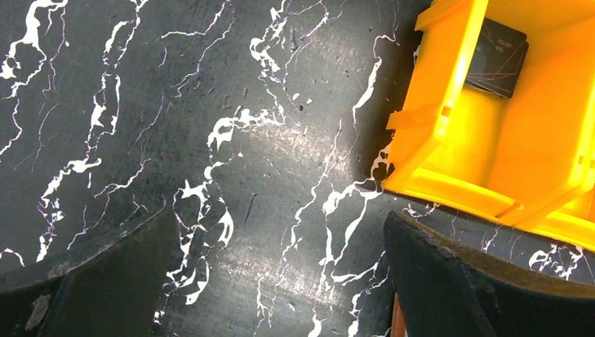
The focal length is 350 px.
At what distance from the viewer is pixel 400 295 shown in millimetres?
131

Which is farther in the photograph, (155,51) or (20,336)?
(155,51)

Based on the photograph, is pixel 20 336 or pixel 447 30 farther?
pixel 447 30

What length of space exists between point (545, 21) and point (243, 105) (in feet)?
0.84

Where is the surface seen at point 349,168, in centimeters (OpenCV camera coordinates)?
(4.3, 0.0, 29.9)

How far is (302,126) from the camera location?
289mm

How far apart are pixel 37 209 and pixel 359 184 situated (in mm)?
247

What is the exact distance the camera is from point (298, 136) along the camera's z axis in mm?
288

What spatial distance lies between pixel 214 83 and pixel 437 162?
20.2cm

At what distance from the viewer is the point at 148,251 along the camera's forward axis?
0.12 meters

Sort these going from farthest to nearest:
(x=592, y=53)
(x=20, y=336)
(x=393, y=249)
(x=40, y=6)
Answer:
(x=592, y=53), (x=40, y=6), (x=393, y=249), (x=20, y=336)

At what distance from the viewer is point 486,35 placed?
0.31 meters

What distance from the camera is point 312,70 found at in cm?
29.0

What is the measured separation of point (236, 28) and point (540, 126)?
0.833 ft

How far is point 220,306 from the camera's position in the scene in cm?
27.5

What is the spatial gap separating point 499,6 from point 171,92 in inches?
10.67

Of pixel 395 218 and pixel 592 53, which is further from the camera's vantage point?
pixel 592 53

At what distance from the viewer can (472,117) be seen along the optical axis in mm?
322

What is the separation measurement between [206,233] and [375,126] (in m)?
0.17

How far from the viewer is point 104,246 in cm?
9.6

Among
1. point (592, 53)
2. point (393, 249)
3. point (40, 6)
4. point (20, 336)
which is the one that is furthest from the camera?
point (592, 53)

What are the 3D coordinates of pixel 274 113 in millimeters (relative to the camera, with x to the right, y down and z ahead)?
(-19, -44, 283)

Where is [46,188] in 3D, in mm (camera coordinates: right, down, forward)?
(-182, 15, 245)
